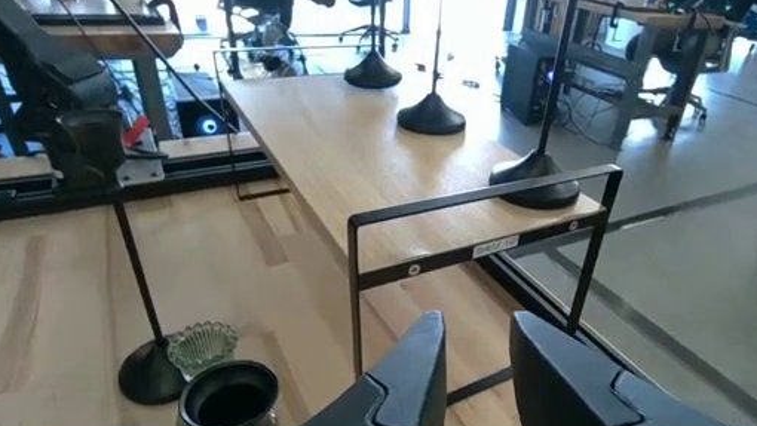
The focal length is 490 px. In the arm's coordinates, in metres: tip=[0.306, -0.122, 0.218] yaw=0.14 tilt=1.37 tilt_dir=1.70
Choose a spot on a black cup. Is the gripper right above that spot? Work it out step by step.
Black cup: pixel (227, 398)
Where the gripper would land: below the picture
Offset right in the picture ≈ -0.086 m
Offset up in the picture ≈ 0.039 m
Picture right, in the arm's axes = (cos(yaw), sin(yaw)) = (cos(0.14), sin(0.14)) = (0.990, 0.140)
Picture up, in the arm's axes = (-sin(yaw), cos(yaw)) = (-0.140, 0.990)
Move = offset right · picture right + offset up · picture up = -0.086 · (0.990, 0.140) + 0.039 · (-0.140, 0.990) = (-0.091, 0.027) m
New position = tip + move = (0.306, -0.122) + (-0.091, 0.027) = (0.215, -0.095) m
Distance to move = √((-0.091)² + 0.027²) = 0.095 m
Lined up (within 0.02 m)? 0.095 ≥ 0.02, so no
